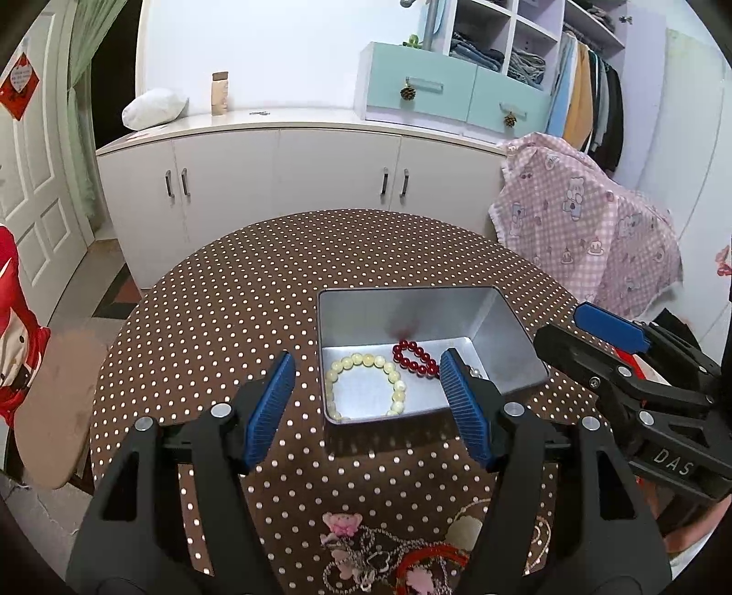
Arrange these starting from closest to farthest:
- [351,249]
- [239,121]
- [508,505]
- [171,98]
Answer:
1. [508,505]
2. [351,249]
3. [239,121]
4. [171,98]

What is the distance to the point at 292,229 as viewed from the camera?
1.183 feet

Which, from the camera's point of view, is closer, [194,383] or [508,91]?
[194,383]

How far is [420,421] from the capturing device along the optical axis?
0.14 meters

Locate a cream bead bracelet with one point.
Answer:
(366, 385)

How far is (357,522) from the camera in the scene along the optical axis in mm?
123

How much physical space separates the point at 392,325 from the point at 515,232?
37.08 inches

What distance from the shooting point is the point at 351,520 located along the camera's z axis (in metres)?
0.12

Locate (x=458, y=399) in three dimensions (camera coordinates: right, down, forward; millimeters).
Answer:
(32, 41, 90)

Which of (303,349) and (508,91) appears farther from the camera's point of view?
(508,91)

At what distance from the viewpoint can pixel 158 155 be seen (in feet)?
2.23

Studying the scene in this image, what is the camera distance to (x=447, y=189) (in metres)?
0.93

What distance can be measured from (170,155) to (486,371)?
40.17 inches

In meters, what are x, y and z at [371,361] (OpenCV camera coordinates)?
(0.003, 0.060, 0.214)

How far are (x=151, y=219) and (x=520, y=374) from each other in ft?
3.84

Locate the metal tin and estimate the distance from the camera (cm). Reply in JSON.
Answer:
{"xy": [426, 316], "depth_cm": 21.9}

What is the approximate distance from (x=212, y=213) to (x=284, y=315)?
32.27 inches

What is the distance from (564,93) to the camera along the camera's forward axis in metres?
0.71

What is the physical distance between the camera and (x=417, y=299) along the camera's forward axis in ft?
0.67
